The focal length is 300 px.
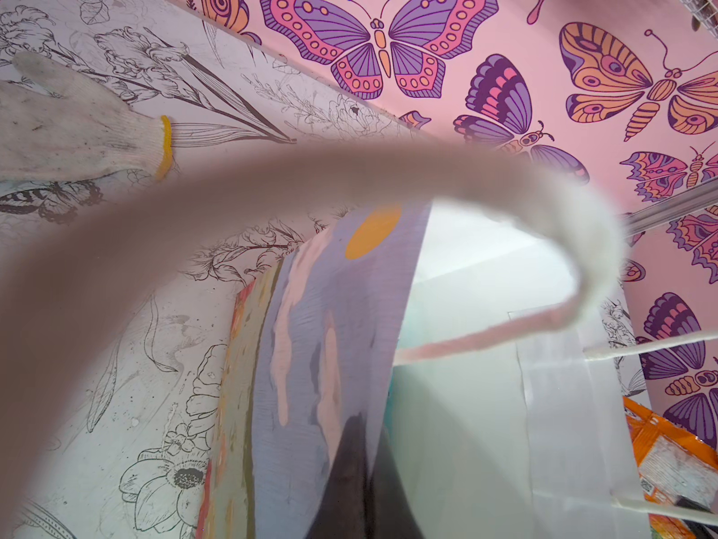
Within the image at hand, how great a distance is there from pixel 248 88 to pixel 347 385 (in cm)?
46.3

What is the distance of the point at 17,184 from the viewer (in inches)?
11.41

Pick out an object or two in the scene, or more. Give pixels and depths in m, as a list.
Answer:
- white knit glove (42,125): 0.307 m

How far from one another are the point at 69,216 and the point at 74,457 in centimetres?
20.5

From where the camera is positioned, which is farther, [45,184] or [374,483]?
[45,184]

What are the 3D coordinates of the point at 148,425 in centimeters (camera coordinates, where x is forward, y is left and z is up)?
(27.6, 18.8, -13.1)

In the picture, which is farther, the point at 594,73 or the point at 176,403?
the point at 594,73

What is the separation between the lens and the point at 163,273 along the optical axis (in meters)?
0.318

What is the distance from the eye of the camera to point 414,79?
0.510 m

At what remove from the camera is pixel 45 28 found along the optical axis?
34.5cm

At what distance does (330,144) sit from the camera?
463mm

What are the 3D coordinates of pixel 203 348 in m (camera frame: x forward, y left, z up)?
(0.311, 0.158, -0.075)

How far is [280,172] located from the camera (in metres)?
0.411

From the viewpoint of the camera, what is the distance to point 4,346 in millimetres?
254

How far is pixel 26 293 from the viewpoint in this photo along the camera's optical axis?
0.270m

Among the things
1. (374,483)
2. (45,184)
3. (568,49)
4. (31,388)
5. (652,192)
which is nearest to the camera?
(374,483)

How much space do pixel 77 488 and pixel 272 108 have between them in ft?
1.441

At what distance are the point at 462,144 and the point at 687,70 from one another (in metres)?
0.333
